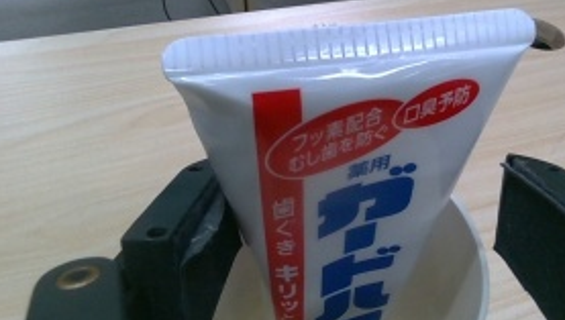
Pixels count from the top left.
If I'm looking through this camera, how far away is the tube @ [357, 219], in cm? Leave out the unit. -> 7
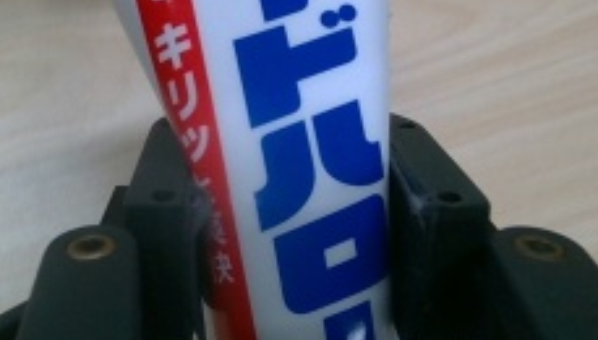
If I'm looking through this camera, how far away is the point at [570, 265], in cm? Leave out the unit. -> 7
